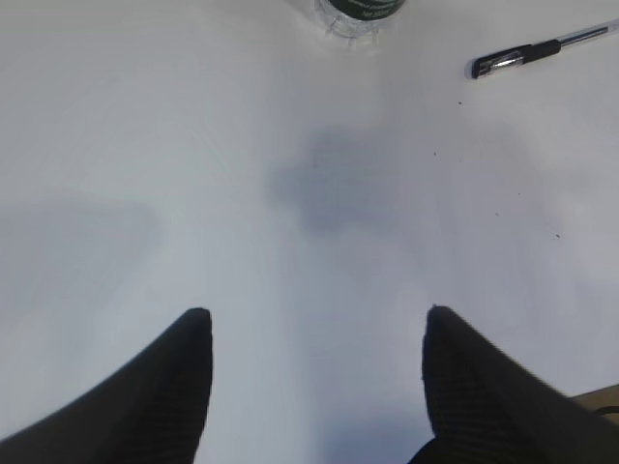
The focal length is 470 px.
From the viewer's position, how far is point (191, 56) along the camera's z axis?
0.302 meters

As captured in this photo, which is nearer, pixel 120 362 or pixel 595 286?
pixel 120 362

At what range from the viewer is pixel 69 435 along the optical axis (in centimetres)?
6.8

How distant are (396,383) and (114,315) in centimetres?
17.3

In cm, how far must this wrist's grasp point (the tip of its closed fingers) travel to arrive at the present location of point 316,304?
17.5

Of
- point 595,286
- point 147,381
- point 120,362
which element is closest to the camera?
point 147,381

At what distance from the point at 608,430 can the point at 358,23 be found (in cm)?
27.7

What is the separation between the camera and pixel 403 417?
0.293 metres

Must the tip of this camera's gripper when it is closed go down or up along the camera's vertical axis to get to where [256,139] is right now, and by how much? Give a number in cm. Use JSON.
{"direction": "up", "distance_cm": 8.0}

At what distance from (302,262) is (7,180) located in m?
0.177

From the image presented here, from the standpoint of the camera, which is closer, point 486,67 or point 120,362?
point 120,362

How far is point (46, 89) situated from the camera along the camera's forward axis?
28.6 centimetres

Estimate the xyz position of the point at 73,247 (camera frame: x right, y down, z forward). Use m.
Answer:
(-0.137, 0.018, 0.277)

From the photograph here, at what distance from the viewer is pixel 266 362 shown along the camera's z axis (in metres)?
0.285

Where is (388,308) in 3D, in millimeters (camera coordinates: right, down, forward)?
(49, 59, 300)

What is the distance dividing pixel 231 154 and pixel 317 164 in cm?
5.5

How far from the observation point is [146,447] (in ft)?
0.255

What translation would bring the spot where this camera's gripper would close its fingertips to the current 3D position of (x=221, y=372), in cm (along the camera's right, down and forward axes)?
(-5.5, 6.0, 16.0)

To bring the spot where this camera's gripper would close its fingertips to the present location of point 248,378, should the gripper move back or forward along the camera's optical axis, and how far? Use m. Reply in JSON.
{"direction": "forward", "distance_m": 0.162}

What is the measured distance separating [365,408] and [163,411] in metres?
0.228

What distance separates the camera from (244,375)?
0.282 metres

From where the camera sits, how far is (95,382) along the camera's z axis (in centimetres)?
27.0

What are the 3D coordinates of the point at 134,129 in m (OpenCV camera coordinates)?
(-0.107, -0.053, 0.291)

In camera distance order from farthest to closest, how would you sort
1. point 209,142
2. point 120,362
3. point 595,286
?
point 595,286
point 209,142
point 120,362

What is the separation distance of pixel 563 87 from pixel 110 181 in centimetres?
31.0

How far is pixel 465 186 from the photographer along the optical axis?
1.045 ft

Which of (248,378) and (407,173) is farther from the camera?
(407,173)
